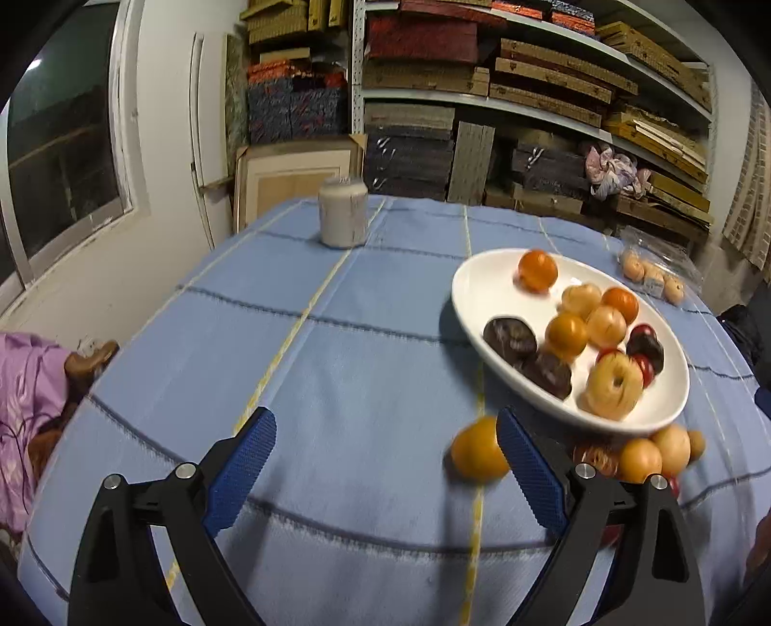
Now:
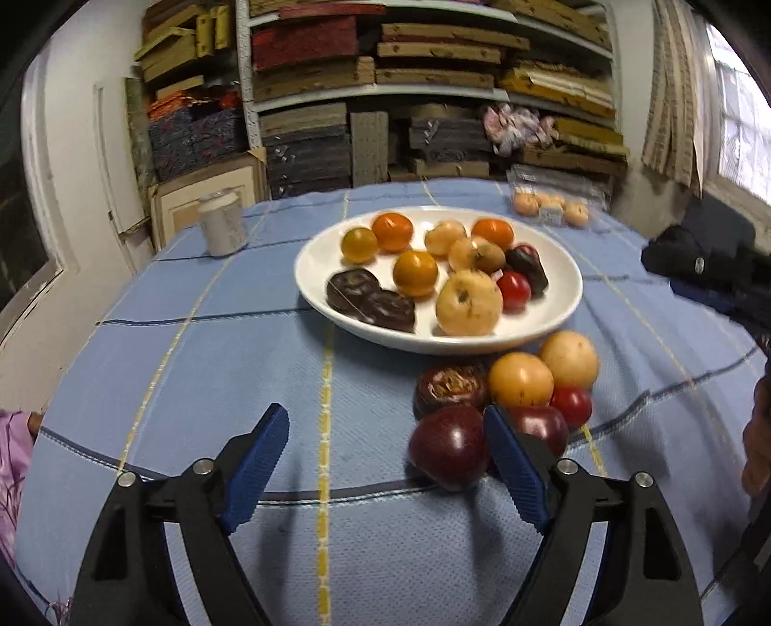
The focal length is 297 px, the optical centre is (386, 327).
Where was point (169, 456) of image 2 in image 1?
[286, 486]
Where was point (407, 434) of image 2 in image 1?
hidden
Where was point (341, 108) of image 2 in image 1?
[450, 113]
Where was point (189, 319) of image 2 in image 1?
[305, 317]
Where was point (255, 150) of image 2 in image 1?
[356, 135]
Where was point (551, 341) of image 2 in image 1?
[664, 431]
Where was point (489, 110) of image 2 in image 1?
[592, 149]
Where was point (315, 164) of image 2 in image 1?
[414, 164]
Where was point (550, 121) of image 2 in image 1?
[646, 173]
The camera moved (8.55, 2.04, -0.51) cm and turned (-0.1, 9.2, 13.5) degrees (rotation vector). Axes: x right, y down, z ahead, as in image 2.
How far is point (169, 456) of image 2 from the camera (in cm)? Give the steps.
Match in image 1: (286, 486)
Lens distortion: too large to triangulate
Depth by eye ~ 14.2 cm
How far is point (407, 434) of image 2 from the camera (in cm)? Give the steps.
Match in image 1: hidden, so can't triangulate
Depth by eye ~ 16.0 cm
